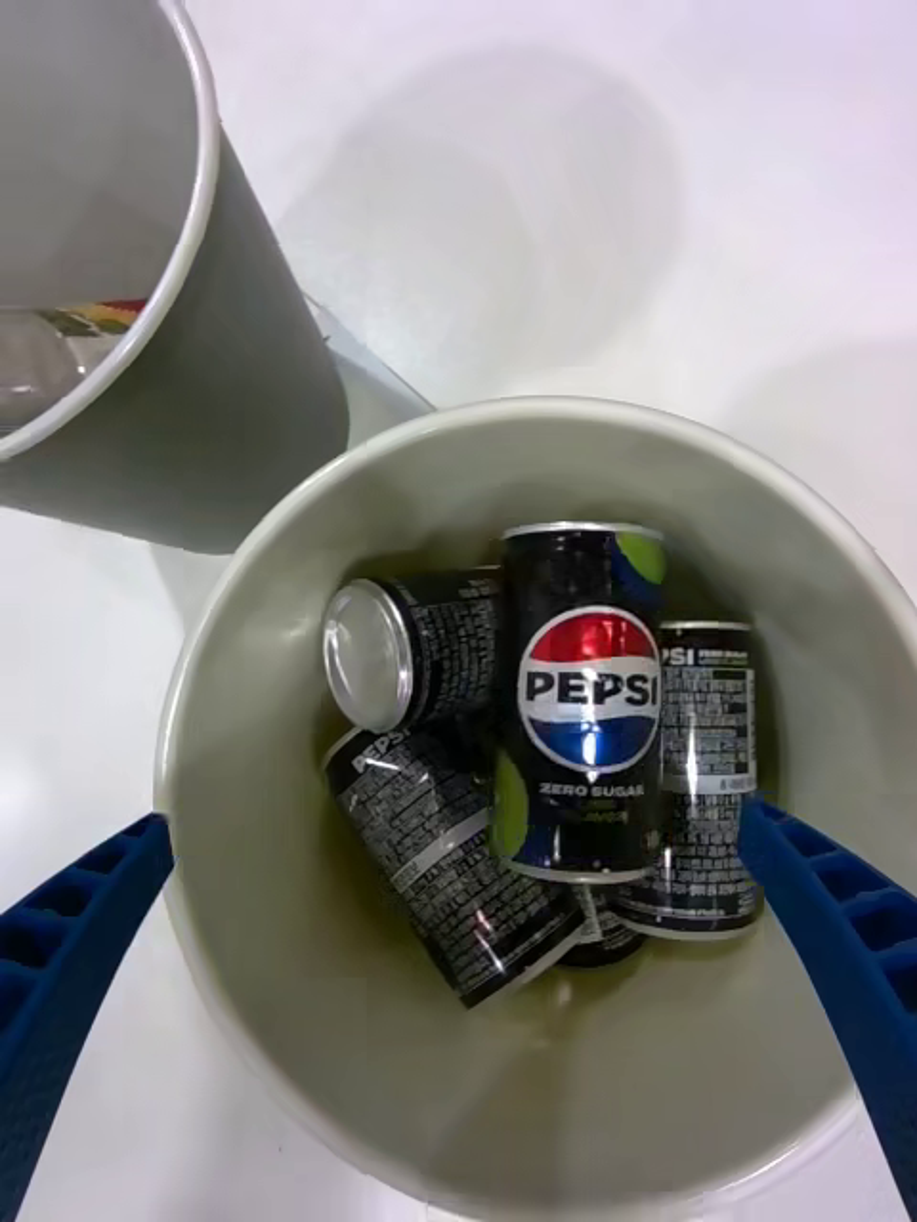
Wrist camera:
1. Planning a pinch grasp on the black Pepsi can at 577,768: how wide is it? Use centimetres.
5.1 centimetres
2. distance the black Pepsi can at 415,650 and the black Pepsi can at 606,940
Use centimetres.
14.4 centimetres
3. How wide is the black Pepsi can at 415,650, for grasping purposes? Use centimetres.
5.8 centimetres
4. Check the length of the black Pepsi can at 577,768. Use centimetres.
10.9 centimetres
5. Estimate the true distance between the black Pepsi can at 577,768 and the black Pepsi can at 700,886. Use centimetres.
6.2 centimetres
